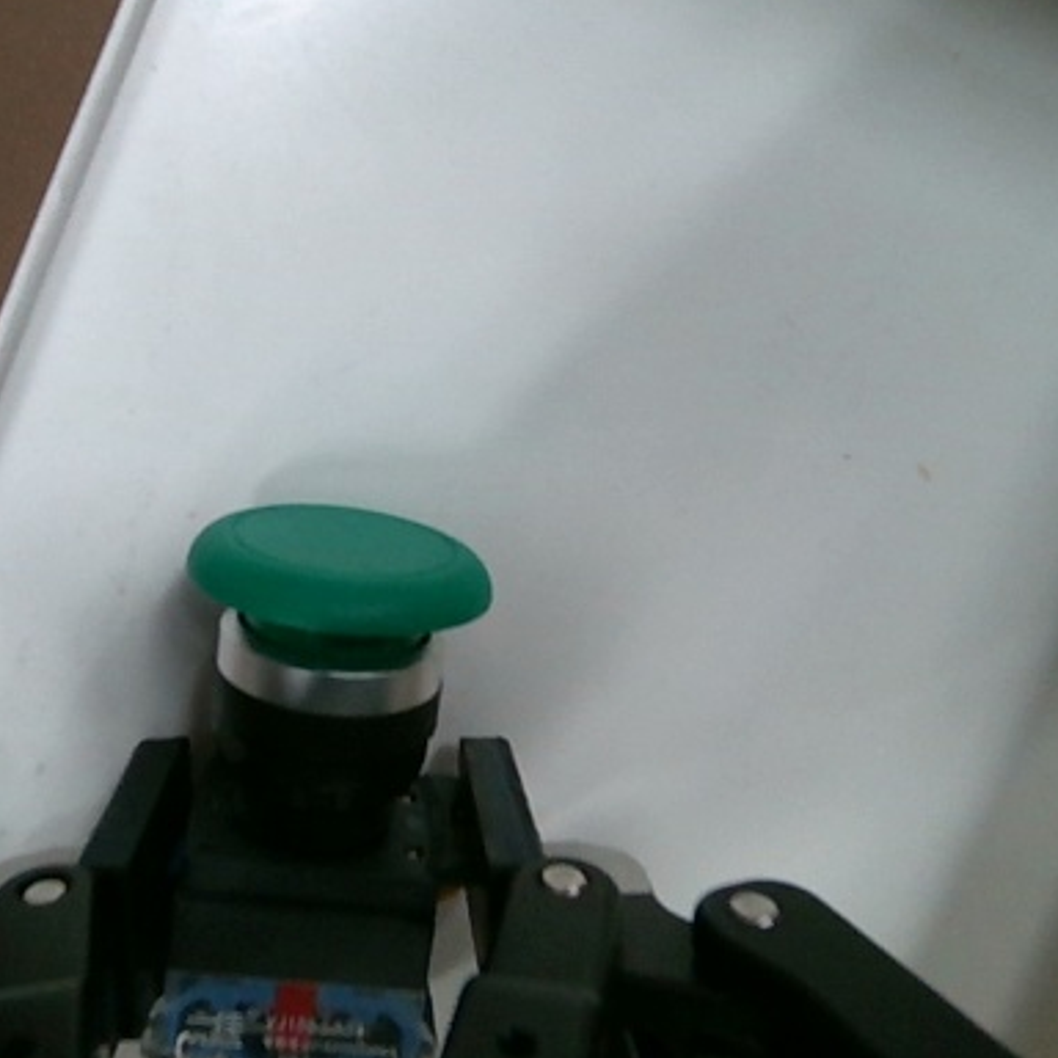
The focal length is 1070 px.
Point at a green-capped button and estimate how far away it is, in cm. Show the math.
Position in the image: (337, 585)
Endpoints: (193, 579), (490, 593)
Apparent span = √((490 − 193)² + (593 − 579)²) = 297 px
Physical span ≈ 4.1 cm
Distance from the camera = focal length × physical span ÷ apparent span = 1070 × 4.1 ÷ 297 = 14.8 cm
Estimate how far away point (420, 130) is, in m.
0.172
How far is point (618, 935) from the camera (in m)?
0.111
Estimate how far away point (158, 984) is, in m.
0.134
